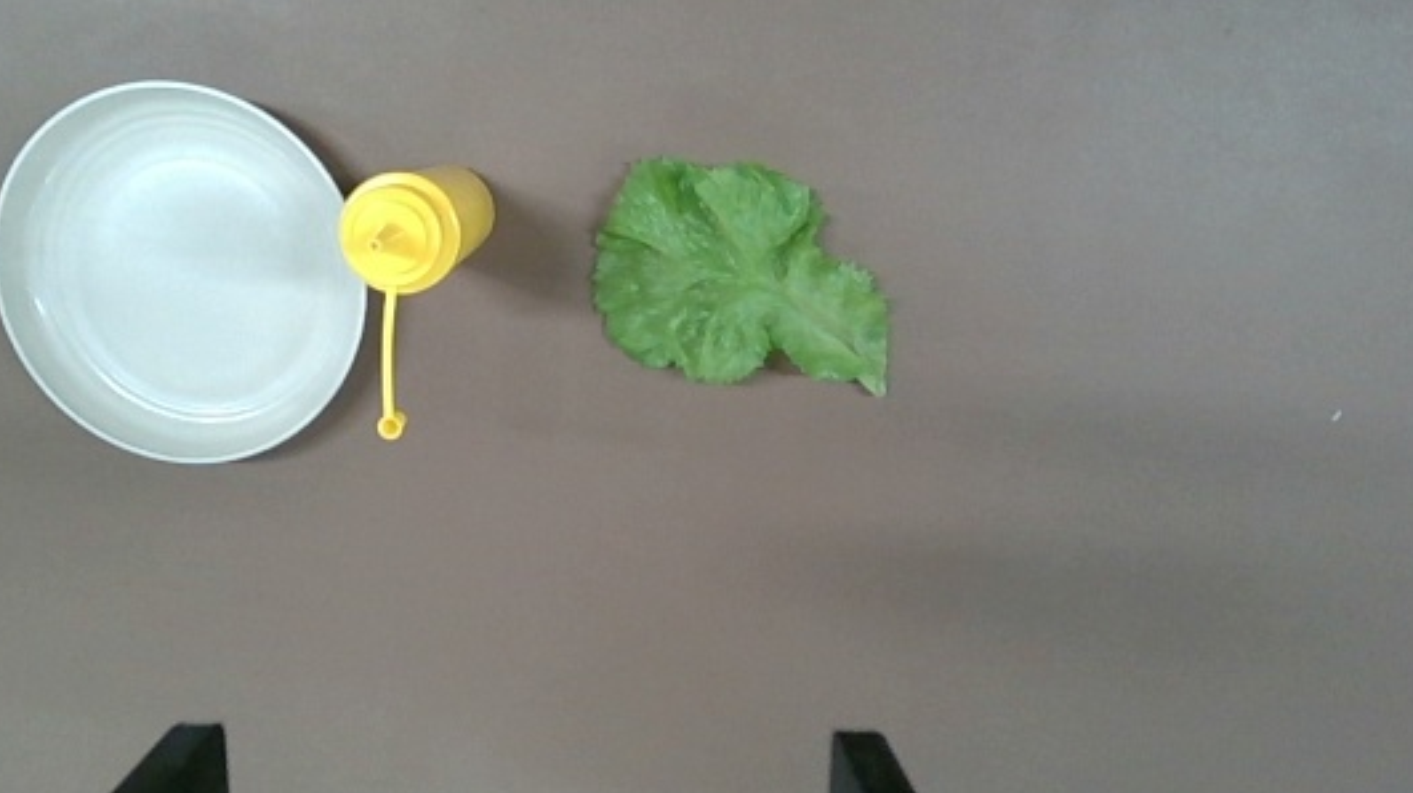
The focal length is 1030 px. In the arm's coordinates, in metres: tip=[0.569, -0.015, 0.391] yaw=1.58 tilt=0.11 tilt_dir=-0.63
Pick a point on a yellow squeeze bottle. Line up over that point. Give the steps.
Yellow squeeze bottle: at (413, 227)
Spot straight below the gripper: (624, 345)
Error right in the picture ≈ -0.073 m
Error up in the picture ≈ 0.071 m
Picture right, in the arm's axes = (cos(yaw), sin(yaw)) = (cos(1.58), sin(1.58)) = (-0.009, 1.000)
Picture up, in the arm's axes = (-sin(yaw), cos(yaw)) = (-1.000, -0.009)
Move = error right · picture right + error up · picture up = -0.073 · (-0.009, 1.000) + 0.071 · (-1.000, -0.009) = (-0.070, -0.074) m
Target = tip + move = (0.569, -0.015) + (-0.070, -0.074) = (0.499, -0.089) m
Length of the move = √((-0.070)² + (-0.074)²) = 0.102 m
Lined up before moving (within 0.02 m)? 0.102 ≥ 0.02, so no
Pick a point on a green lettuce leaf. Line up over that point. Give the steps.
Green lettuce leaf: at (714, 275)
Spot straight below the gripper: (624, 345)
Error right in the picture ≈ 0.046 m
Error up in the picture ≈ 0.038 m
Picture right, in the arm's axes = (cos(yaw), sin(yaw)) = (cos(1.58), sin(1.58)) = (-0.009, 1.000)
Picture up, in the arm's axes = (-sin(yaw), cos(yaw)) = (-1.000, -0.009)
Move = error right · picture right + error up · picture up = 0.046 · (-0.009, 1.000) + 0.038 · (-1.000, -0.009) = (-0.038, 0.046) m
Target = tip + move = (0.569, -0.015) + (-0.038, 0.046) = (0.531, 0.031) m
Length of the move = √((-0.038)² + 0.046²) = 0.060 m
Lined up before moving (within 0.02 m)? 0.060 ≥ 0.02, so no
